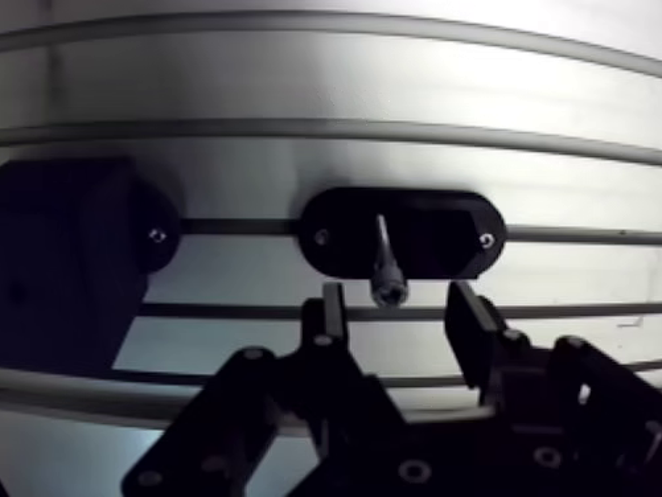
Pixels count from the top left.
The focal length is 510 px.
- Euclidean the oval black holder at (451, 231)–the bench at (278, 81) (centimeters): 10.8
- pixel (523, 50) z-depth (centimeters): 21.7
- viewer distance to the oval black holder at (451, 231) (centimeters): 24.2
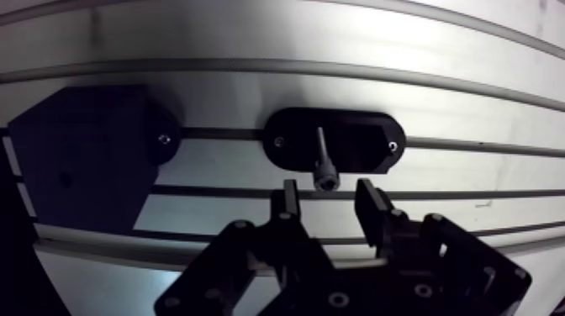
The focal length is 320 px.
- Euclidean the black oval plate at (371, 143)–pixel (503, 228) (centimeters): 21.6
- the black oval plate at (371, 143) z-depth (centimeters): 21.8
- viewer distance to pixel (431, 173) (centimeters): 24.6
